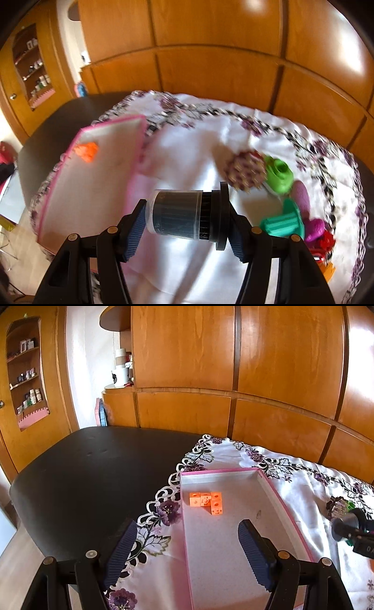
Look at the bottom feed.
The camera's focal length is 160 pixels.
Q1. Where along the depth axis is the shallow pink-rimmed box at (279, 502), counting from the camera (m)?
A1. Looks like 0.27 m.

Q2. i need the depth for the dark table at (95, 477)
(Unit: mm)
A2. Its depth is about 384 mm.

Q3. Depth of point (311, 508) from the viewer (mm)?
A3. Estimated at 278 mm.

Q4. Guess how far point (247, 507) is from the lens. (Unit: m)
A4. Estimated at 0.29 m.

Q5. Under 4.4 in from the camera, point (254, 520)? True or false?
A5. False.

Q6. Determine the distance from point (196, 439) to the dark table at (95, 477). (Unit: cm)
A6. About 34 cm apart.

